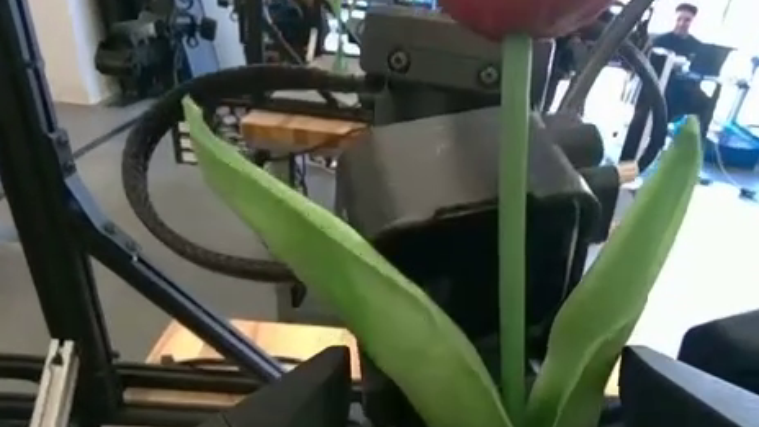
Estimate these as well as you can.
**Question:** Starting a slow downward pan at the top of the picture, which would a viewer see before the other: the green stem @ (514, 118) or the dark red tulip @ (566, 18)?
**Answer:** The dark red tulip

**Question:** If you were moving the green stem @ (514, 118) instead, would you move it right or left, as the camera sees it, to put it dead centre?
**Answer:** Left

